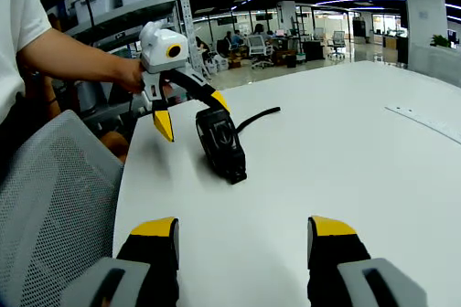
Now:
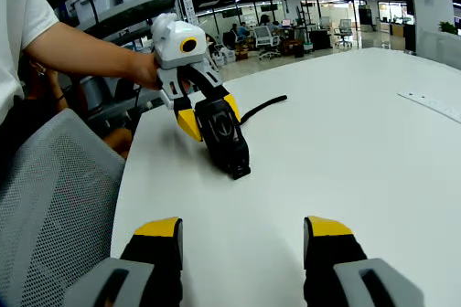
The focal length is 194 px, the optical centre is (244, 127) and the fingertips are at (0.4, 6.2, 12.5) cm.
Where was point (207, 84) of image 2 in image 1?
[202, 93]
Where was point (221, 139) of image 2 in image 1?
[221, 146]
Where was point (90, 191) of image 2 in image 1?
[89, 192]
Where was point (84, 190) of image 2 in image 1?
[84, 191]
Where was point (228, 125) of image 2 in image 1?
[228, 134]
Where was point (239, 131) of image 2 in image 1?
[237, 139]
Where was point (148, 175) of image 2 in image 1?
[148, 179]
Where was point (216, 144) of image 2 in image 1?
[216, 151]
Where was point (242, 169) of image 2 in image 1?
[239, 175]
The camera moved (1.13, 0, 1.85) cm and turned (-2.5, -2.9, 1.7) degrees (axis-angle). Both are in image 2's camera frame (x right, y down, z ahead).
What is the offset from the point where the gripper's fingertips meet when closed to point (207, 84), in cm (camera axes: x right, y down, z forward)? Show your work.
Same point in image 1: (202, 93)
Lens distortion: small
With the camera's turn undone = (202, 93) rotated by (2.5, 2.9, -1.7) degrees = (211, 86)
Shift in x = 211 - 207 = 4 px, too small to triangulate
Depth by eye ≈ 30.3 cm
Right of the camera ≈ -6.1 cm
Down from the camera ≈ -7.0 cm
From the fingertips = (right, down, depth) - fingertips = (-6.1, -7.0, 30.3) - (0.4, 6.2, 12.5) = (-6.5, -13.2, 17.8) cm
Between the fingers? no
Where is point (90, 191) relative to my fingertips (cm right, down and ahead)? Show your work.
Same point in image 1: (89, 192)
Lens distortion: too large to triangulate
Depth by eye ≈ 21.1 cm
Right of the camera ≈ -23.4 cm
Down from the camera ≈ 9.7 cm
From the fingertips = (right, down, depth) - fingertips = (-23.4, 9.7, 21.1) - (0.4, 6.2, 12.5) = (-23.8, 3.5, 8.6) cm
Between the fingers? no
